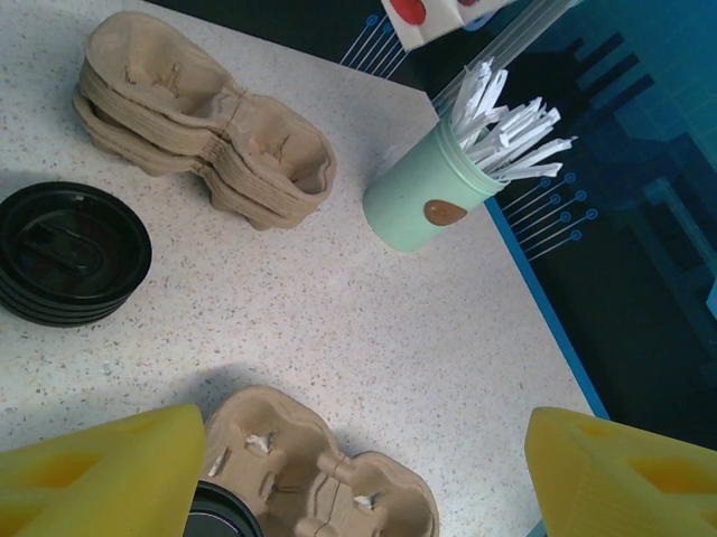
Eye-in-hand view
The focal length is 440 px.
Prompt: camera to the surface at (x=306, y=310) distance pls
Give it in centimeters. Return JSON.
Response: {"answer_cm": 43.5}

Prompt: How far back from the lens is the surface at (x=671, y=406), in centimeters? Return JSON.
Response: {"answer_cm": 66.0}

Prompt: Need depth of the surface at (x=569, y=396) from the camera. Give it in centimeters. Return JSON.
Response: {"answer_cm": 65.9}

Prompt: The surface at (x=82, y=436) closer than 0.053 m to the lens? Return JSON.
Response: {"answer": false}

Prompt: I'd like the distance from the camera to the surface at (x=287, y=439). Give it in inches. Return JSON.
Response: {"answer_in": 13.4}

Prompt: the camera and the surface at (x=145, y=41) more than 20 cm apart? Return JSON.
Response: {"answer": true}

